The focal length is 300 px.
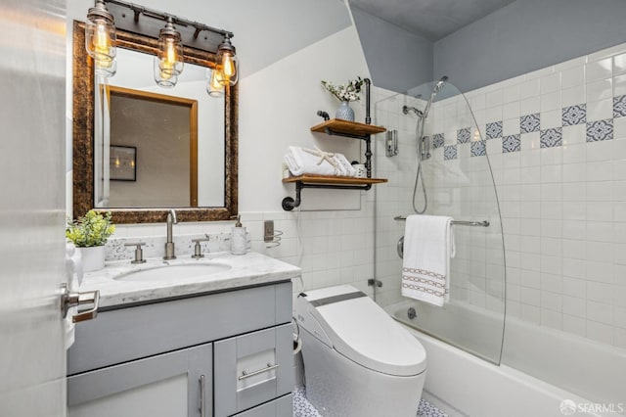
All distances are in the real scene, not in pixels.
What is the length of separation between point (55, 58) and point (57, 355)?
44 centimetres

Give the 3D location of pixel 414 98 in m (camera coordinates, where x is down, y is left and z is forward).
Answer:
(-0.74, -0.68, 2.04)

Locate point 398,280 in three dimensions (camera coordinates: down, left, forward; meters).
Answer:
(0.48, -0.57, 2.03)

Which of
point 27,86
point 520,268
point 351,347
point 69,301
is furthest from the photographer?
point 520,268

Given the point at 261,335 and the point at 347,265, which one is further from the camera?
the point at 347,265

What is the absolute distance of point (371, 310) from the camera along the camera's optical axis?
1.67m

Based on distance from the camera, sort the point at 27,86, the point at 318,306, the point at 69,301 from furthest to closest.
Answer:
1. the point at 318,306
2. the point at 69,301
3. the point at 27,86

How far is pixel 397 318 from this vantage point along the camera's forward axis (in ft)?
6.70

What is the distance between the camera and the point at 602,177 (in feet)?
5.49

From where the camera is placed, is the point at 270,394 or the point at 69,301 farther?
the point at 270,394

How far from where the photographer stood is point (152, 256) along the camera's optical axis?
1373 mm

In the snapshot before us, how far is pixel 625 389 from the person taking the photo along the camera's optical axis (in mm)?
1516

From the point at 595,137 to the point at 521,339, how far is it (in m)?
1.25

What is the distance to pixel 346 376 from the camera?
4.56ft

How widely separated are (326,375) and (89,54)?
1.78 m

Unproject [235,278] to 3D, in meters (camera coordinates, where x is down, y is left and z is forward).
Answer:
(0.24, 0.26, 1.03)

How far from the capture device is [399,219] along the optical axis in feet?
6.66

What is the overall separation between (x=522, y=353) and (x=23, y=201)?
7.82 feet

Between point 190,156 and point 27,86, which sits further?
point 190,156

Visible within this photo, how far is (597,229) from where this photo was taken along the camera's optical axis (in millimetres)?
1688

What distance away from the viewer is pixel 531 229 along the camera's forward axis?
6.37 feet

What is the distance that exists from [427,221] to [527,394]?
0.92 meters

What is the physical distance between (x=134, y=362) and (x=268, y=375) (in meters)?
0.46
